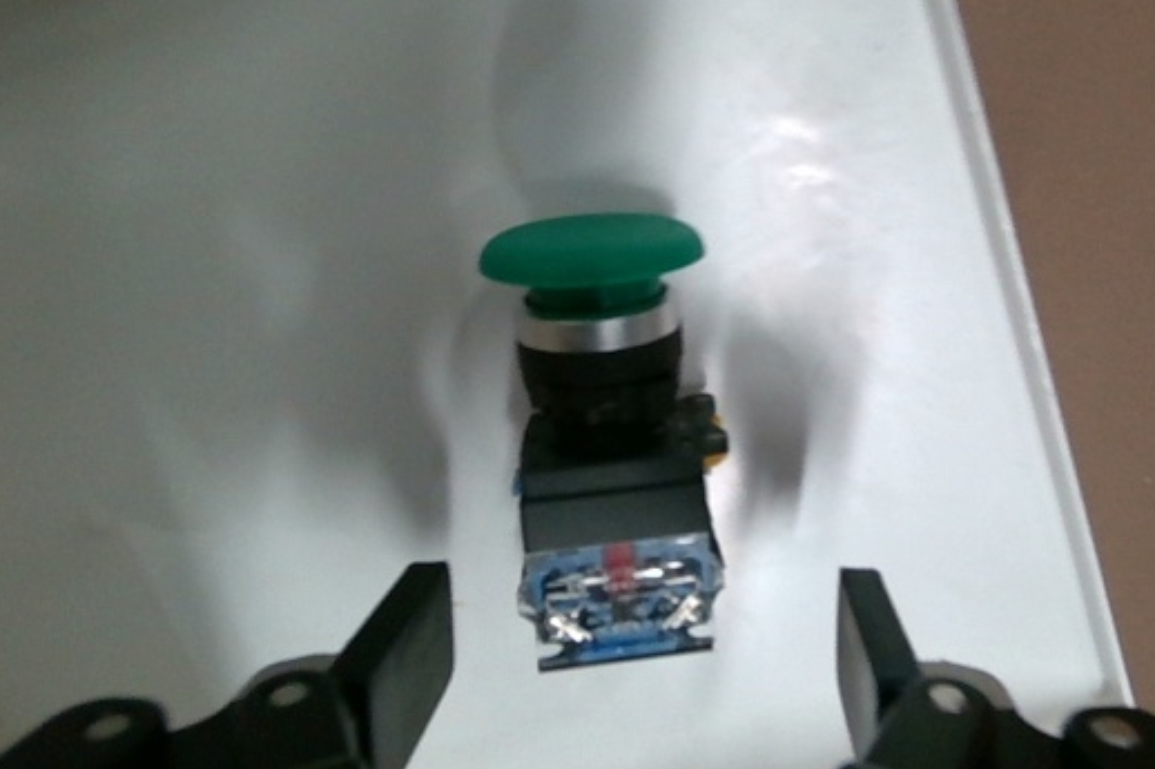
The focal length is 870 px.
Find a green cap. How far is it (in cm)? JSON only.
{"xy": [591, 266], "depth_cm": 15.8}
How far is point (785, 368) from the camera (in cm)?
20.6
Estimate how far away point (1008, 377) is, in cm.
21.8
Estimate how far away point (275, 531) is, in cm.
19.3
